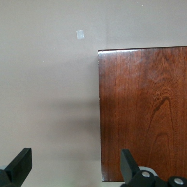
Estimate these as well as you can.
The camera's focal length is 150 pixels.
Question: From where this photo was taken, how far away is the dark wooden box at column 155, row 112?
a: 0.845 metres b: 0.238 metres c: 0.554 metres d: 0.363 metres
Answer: d

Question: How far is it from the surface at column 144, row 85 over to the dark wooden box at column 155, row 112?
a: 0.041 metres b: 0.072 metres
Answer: b

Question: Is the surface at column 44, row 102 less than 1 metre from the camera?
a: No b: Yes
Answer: b

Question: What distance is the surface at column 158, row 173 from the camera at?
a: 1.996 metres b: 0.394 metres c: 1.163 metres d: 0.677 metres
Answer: b

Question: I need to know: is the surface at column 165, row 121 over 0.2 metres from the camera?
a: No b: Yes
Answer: b

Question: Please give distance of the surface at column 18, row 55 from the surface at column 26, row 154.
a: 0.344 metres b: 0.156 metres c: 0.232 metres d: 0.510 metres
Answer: d

